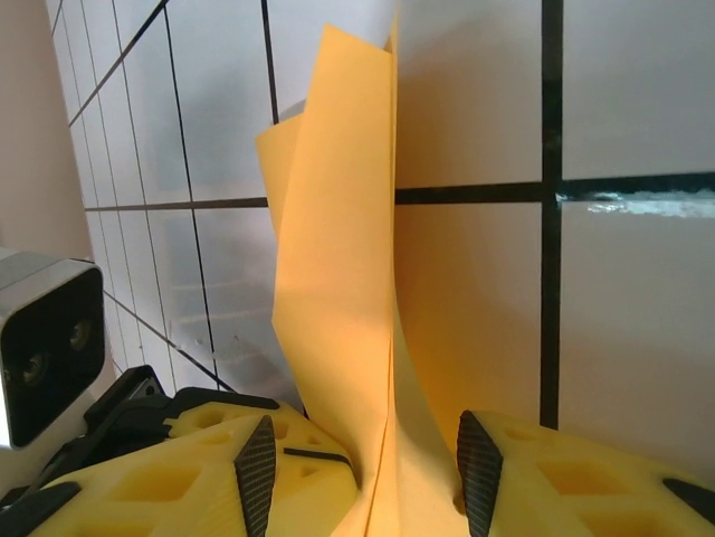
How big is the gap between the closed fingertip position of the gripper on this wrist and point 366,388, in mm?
36

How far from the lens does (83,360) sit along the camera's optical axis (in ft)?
0.450

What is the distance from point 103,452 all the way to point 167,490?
0.093 meters

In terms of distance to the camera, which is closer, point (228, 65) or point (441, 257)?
point (441, 257)

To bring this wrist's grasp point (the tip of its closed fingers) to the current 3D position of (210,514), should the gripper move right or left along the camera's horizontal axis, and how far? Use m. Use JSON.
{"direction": "left", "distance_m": 0.024}

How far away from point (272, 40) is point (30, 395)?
0.420 feet

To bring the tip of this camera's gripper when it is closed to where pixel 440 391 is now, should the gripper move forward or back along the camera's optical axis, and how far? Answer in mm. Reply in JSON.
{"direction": "forward", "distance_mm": 21}

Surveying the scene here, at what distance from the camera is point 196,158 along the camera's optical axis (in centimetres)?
21.9

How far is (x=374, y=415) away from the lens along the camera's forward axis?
131 millimetres

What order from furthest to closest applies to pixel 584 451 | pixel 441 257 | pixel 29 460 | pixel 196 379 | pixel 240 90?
1. pixel 196 379
2. pixel 240 90
3. pixel 29 460
4. pixel 441 257
5. pixel 584 451

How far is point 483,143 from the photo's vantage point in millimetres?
91

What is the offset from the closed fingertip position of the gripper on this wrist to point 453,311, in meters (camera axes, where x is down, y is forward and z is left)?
(-0.025, 0.012, -0.021)

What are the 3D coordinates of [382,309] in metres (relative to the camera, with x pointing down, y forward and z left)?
(0.009, 0.116, -0.007)

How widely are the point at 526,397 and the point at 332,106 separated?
7.9 centimetres

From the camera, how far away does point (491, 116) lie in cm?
8.8

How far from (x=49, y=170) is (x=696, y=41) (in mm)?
661

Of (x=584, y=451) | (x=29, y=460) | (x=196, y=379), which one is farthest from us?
(x=196, y=379)

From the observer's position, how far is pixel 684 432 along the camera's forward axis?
0.234 feet

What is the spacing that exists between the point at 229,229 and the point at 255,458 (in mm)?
132

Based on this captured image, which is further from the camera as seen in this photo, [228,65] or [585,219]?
[228,65]

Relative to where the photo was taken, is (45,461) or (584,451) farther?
(45,461)

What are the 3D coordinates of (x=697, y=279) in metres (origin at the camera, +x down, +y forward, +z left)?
(0.001, 0.066, -0.052)

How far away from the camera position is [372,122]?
101mm

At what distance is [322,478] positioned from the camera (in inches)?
5.38

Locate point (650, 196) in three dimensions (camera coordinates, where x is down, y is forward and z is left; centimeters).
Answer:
(-1.2, 6.9, -4.6)

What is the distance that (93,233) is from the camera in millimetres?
535

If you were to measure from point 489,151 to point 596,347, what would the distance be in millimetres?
43
